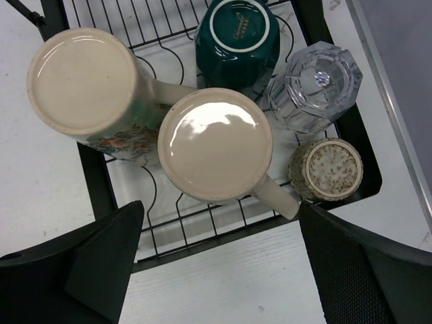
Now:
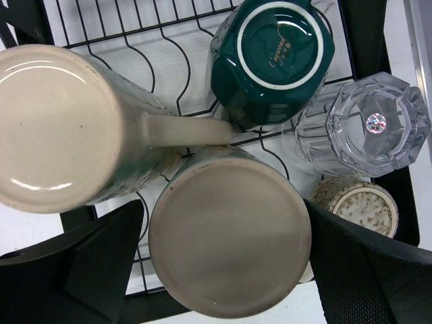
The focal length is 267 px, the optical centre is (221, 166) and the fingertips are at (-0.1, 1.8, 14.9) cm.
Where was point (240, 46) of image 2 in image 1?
[212, 26]
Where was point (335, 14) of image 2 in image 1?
[295, 21]
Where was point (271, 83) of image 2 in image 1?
[236, 48]
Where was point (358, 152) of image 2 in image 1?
[312, 101]
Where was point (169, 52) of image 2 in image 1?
[166, 61]
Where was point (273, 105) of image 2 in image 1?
[240, 66]
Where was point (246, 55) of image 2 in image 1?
[217, 32]
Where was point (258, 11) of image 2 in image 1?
[223, 3]
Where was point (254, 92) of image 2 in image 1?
[225, 57]
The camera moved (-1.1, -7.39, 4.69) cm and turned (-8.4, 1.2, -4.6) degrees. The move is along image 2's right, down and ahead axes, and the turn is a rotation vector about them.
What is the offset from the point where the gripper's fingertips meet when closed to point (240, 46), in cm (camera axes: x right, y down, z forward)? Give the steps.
In image 1: (212, 26)
Lens distortion: small
With the camera's turn undone = (212, 26) rotated by (8.4, -1.2, 4.6) degrees = (219, -29)
Shift in y = -29 - 46 = -75 px
Pixels from centre = -29 - 166 = -195 px
Depth = (focal length * move down - pixels from centre * move ahead) / shift = (267 * (-7.39) - (-195) * 4.69) / (-75) = (-1973.13 - (-914.55)) / (-75) = -1058.58 / (-75) = 14.1 cm
Right of the camera = (x - centre x) * depth / focal length = (240 - 221) * 14.1 / 267 = 1.0 cm
Down from the camera = (y - centre y) * depth / focal length = (46 - 166) * 14.1 / 267 = -6.3 cm
From the fingertips = (right, down, depth) - fingertips = (1.0, -6.3, 14.1) - (-0.1, 1.8, 14.9) = (1.1, -8.1, -0.8) cm
Between the fingers? no
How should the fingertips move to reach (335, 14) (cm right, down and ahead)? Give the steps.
In image 1: (295, 21)
Lens distortion: small
With the camera's turn undone = (295, 21) rotated by (8.4, -1.2, 4.6) degrees = (310, -26)
Shift in y = -26 - 14 = -40 px
Pixels from centre = -26 - 166 = -192 px
Depth = (focal length * move down - pixels from centre * move ahead) / shift = (267 * (-7.39) - (-192) * 4.69) / (-40) = (-1973.13 - (-900.48)) / (-40) = -1072.65 / (-40) = 26.8 cm
Right of the camera ~ 11.7 cm
Down from the camera ~ -15.5 cm
From the fingertips = (right, down, depth) - fingertips = (11.7, -15.5, 26.8) - (-0.1, 1.8, 14.9) = (11.8, -17.3, 11.9) cm
Between the fingers? no
